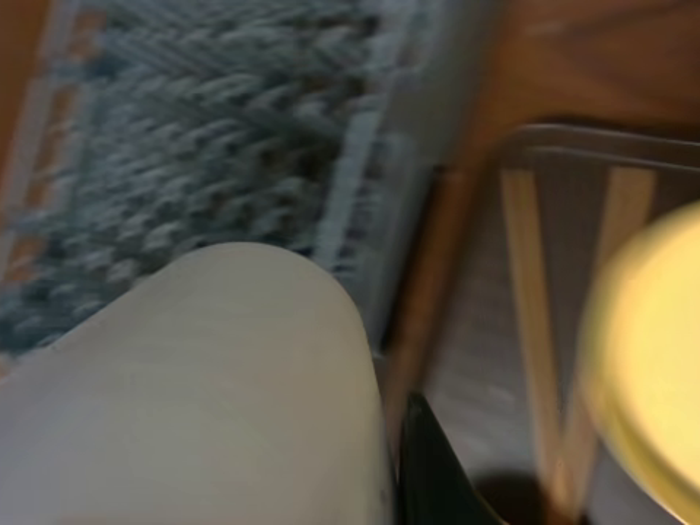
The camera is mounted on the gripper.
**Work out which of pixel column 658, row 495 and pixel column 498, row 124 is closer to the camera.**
pixel column 658, row 495

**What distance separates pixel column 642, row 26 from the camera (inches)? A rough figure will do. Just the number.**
12

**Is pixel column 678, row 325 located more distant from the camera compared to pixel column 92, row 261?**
no

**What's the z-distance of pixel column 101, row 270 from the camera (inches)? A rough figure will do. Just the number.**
23

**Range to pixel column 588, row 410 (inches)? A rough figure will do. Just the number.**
11

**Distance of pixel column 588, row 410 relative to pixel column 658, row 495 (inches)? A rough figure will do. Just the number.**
2

